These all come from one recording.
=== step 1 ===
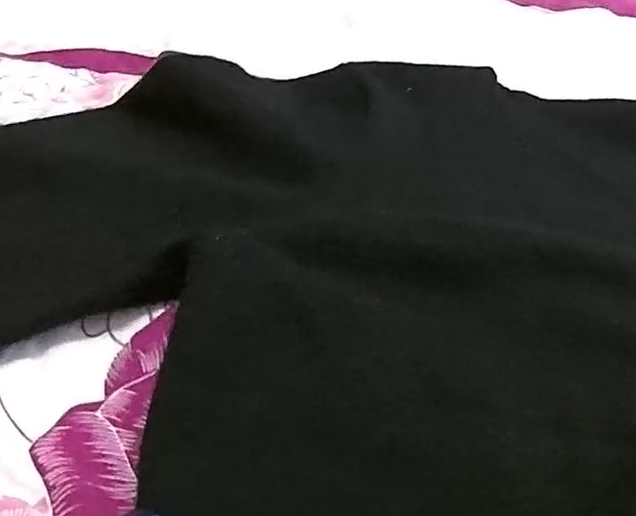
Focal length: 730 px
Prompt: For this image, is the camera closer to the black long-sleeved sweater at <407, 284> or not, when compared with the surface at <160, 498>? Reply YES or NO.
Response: NO

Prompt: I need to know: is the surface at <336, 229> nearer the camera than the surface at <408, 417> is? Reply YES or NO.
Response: NO

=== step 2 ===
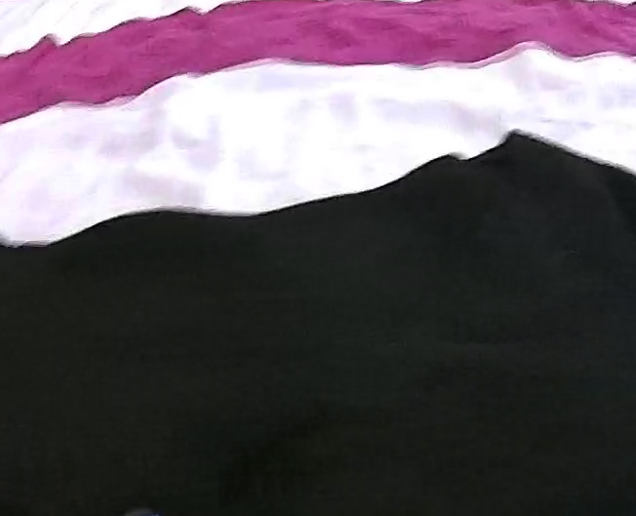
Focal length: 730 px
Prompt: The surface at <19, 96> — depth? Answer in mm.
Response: 505 millimetres

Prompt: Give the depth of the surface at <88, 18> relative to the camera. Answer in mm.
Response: 660 millimetres

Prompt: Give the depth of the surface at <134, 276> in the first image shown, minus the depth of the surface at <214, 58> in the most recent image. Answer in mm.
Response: -277 millimetres

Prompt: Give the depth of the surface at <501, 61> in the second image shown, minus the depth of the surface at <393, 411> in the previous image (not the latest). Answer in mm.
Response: 241 millimetres

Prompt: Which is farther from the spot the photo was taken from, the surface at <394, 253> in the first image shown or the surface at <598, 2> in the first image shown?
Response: The surface at <598, 2> in the first image shown

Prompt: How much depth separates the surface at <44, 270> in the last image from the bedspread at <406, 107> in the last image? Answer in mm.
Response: 79 millimetres

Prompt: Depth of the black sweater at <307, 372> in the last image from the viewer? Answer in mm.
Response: 239 millimetres

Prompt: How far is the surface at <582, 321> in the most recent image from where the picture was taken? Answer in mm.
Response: 243 millimetres

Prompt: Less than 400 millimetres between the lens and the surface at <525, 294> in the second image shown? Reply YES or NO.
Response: YES

